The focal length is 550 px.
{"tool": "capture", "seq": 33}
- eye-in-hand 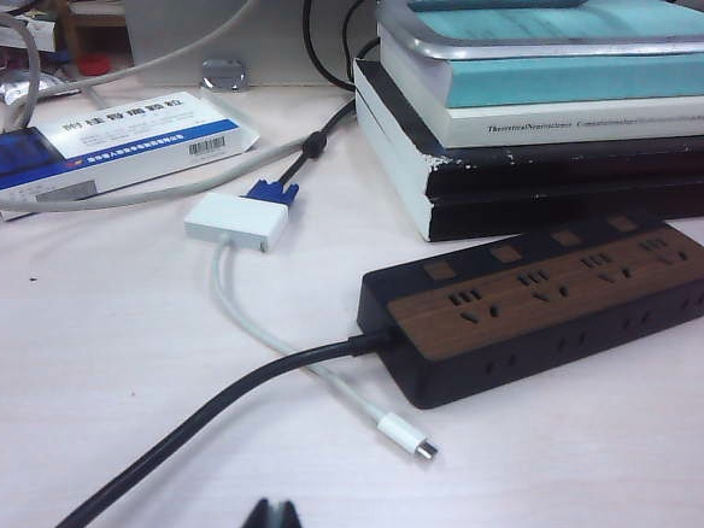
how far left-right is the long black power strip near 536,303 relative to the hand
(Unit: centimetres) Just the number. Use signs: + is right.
11.0
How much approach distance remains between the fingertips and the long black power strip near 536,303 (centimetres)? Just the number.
16.9
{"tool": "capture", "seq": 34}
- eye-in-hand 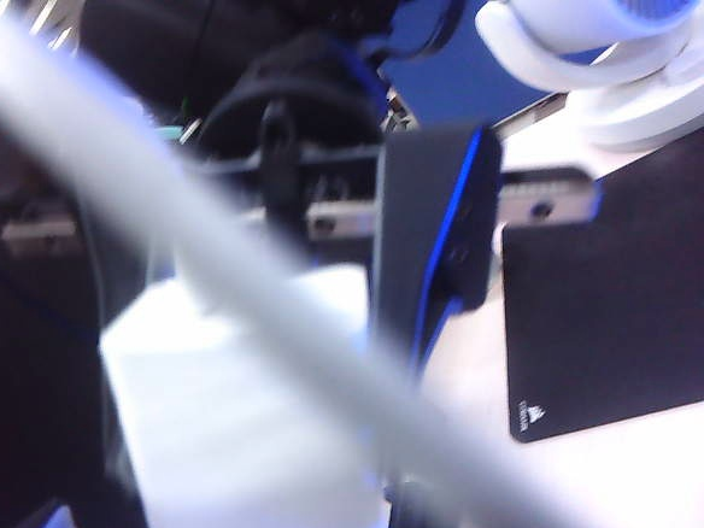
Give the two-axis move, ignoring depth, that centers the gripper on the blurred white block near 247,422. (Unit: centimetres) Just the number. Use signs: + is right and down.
(-0.4, -1.8)
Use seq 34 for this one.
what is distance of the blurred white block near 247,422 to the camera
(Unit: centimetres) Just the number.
8.8
